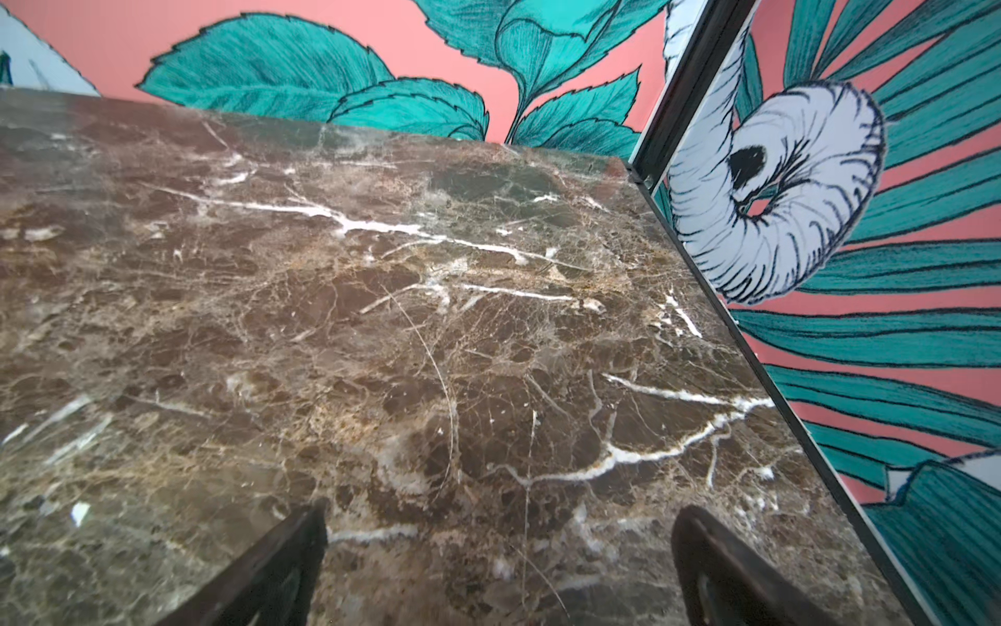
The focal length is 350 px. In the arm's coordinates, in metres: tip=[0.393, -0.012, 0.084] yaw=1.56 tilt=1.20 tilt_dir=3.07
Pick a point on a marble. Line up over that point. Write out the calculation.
Marble: at (408, 327)
Where the gripper would land: (464, 574)
Offset right in the picture: about -0.041 m
Offset up in the picture: about 0.119 m
Picture right, in the arm's axes = (cos(yaw), sin(yaw)) = (cos(1.56), sin(1.56)) = (0.011, 1.000)
Picture up, in the arm's axes = (-sin(yaw), cos(yaw)) = (-1.000, 0.011)
Move = offset right * picture right + offset up * picture up = -0.041 * (0.011, 1.000) + 0.119 * (-1.000, 0.011) = (-0.119, -0.040) m
Goal = tip + move = (0.393, -0.012) + (-0.119, -0.040) = (0.274, -0.052) m
Distance to move = sqrt((-0.119)^2 + (-0.040)^2) = 0.126 m
Lined up before the move (within 0.02 m)? 0.126 >= 0.02, so no
